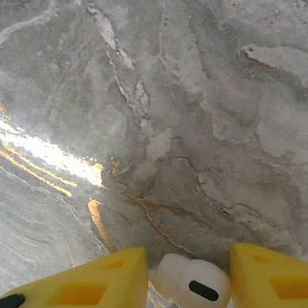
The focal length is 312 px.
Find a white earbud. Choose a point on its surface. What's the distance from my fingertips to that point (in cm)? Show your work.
Where the fingertips would meet: at (188, 259), depth: about 9.3 cm
White earbud: at (196, 288), depth: about 8.5 cm
Forward = object depth - fingertip depth = 8.5 - 9.3 = -0.8 cm
Right of the fingertips: about 0.2 cm
Down from the fingertips: about 0.5 cm
Straight-line distance = sqrt(forward^2 + right^2 + down^2) = sqrt((-0.8)^2 + 0.2^2 + 0.5^2) = 1.0 cm
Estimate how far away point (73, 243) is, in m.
0.097
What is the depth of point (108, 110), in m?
0.082
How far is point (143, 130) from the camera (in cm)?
8.3
